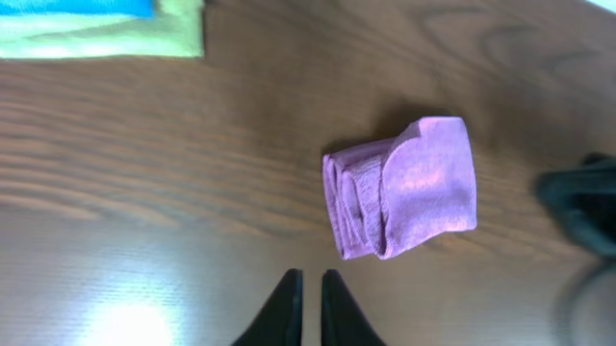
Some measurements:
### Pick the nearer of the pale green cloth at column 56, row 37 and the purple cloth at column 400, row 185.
pale green cloth

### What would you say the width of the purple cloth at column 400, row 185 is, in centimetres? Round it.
10

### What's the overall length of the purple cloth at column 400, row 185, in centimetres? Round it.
15

